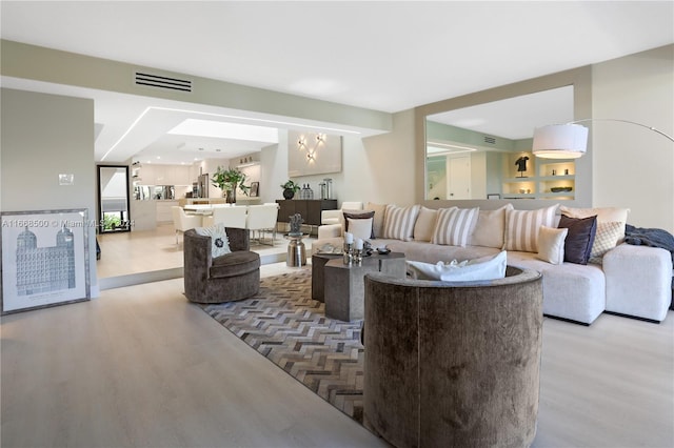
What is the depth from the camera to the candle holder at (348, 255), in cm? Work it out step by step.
Edge pixels: (348, 243), (348, 265)
Real size across the view: about 21.4 cm
Apparent size = 265 - 243 = 22 px
Focal length: about 380 px
Depth = focal length * real size / apparent size = 380 * 21.4 / 22 = 369.6 cm
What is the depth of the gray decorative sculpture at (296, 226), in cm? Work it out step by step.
Edge pixels: (297, 213), (296, 236)
Real size across the view: about 38.7 cm
Apparent size = sqrt((297 - 296)^2 + (236 - 213)^2) = 23 px
Depth = focal length * real size / apparent size = 380 * 38.7 / 23 = 639.4 cm
